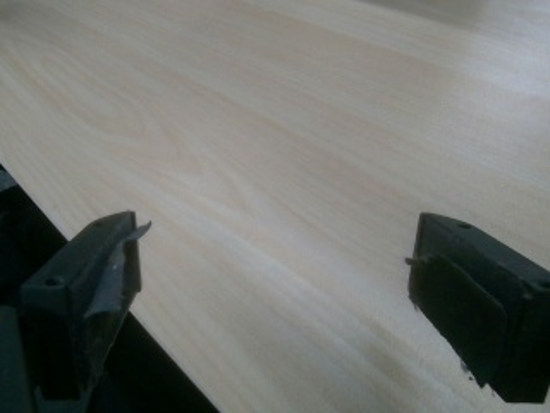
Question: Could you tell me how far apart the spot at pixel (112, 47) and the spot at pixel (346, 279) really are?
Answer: About 219 mm, straight-line.

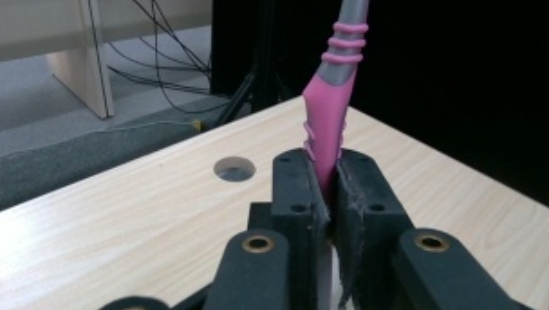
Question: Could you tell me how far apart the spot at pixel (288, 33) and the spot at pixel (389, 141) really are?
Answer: About 944 mm, straight-line.

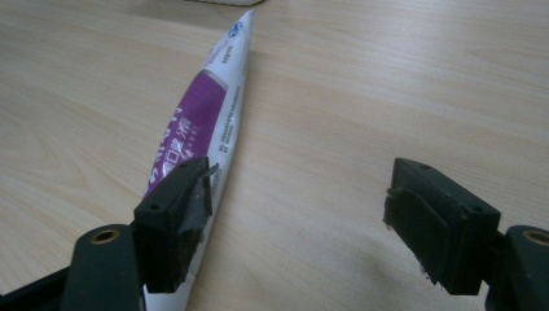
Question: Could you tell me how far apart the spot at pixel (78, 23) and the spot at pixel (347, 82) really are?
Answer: About 296 mm, straight-line.

